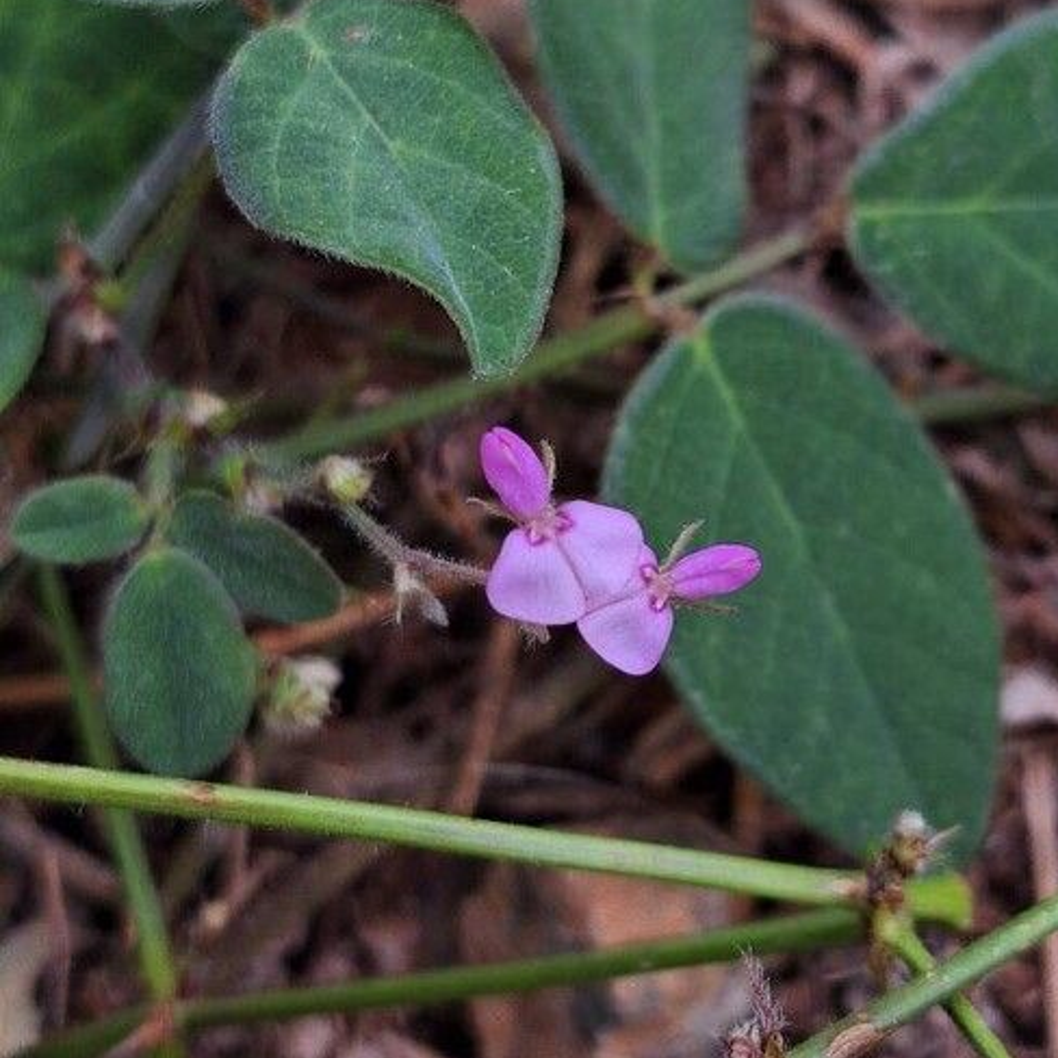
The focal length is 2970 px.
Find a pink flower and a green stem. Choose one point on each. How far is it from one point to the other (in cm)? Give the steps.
Pink flower: at (551, 540), depth ≈ 14.6 cm
Green stem: at (111, 820), depth ≈ 17.4 cm
Gap across the image ≈ 3.2 cm
Depth gap = 17.4 - 14.6 = 2.8 cm
Straight-line distance = √(gap across the image² + depth gap²) = √(3.2² + 2.8²) = 4.3 cm
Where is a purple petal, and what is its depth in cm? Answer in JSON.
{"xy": [603, 549], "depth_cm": 14.6}
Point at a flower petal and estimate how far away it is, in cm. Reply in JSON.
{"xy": [534, 582], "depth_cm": 14.4}
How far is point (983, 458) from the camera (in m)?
0.197
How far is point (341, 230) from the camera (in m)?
0.143
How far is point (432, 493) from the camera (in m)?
0.184
